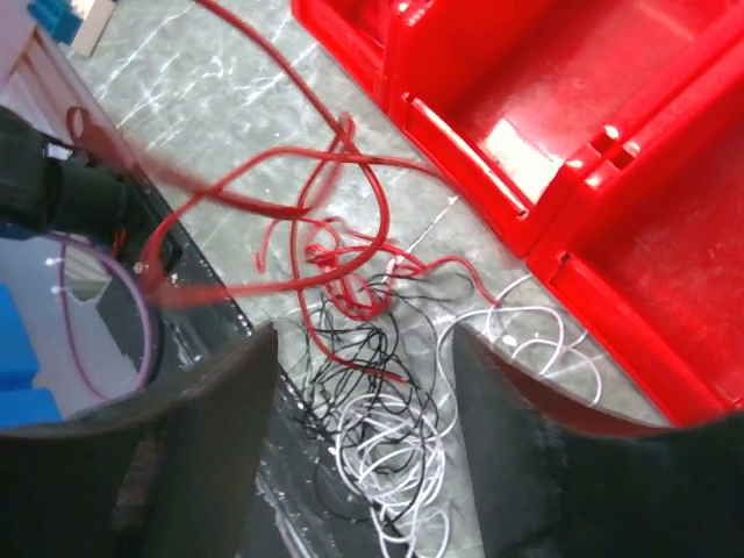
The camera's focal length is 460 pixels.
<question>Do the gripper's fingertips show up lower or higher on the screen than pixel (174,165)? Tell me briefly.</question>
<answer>In the picture, the gripper's fingertips appear lower than pixel (174,165).</answer>
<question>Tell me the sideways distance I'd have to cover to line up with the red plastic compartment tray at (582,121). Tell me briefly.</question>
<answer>It comes to 0.116 m to the right.</answer>
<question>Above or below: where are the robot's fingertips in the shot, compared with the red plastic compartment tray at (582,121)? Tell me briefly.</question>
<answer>In the shot, the robot's fingertips are below the red plastic compartment tray at (582,121).</answer>
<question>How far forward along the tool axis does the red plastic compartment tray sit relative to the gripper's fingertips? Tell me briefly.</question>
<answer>0.148 m forward.</answer>
